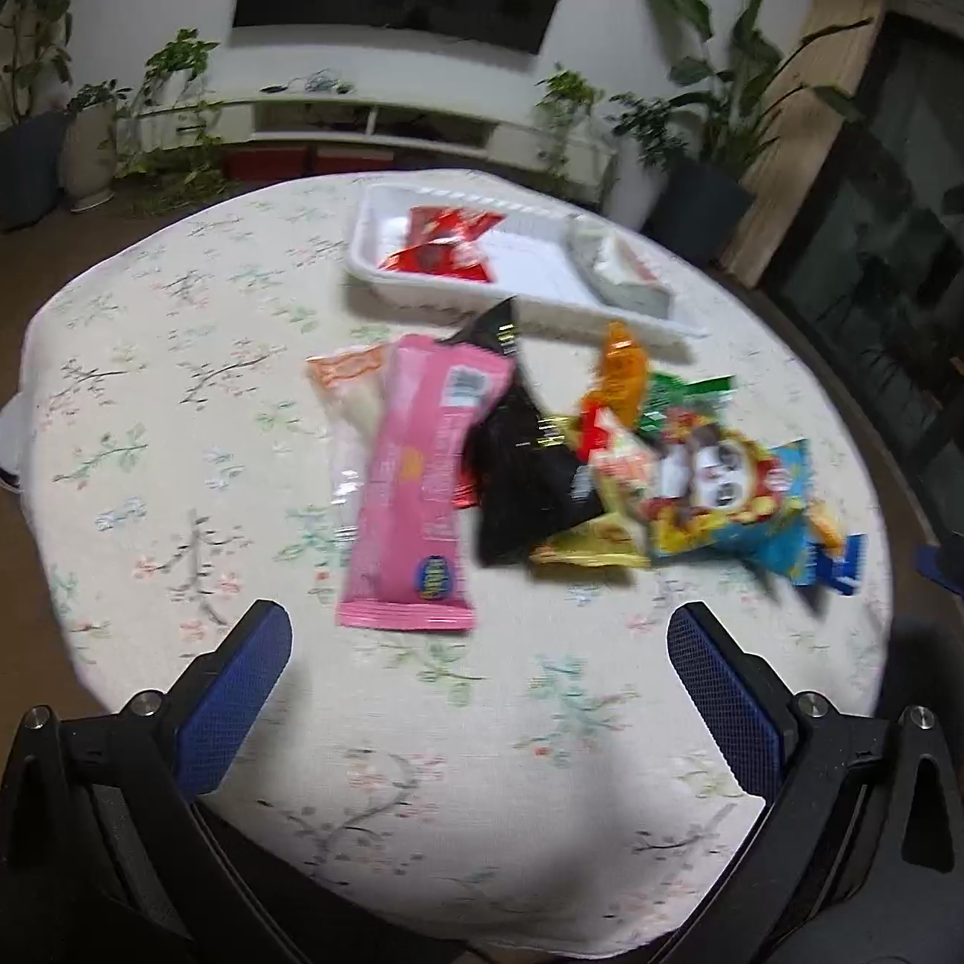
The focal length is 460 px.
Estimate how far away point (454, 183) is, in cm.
48.0
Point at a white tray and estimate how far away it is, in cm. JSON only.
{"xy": [532, 269], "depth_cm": 36.1}
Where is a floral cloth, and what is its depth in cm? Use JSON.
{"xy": [523, 781], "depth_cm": 12.8}
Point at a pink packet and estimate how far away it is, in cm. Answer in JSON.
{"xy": [404, 580], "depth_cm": 15.6}
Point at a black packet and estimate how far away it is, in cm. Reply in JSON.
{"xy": [536, 490], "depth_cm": 17.8}
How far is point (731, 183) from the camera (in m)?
1.559
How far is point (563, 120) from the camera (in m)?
1.418
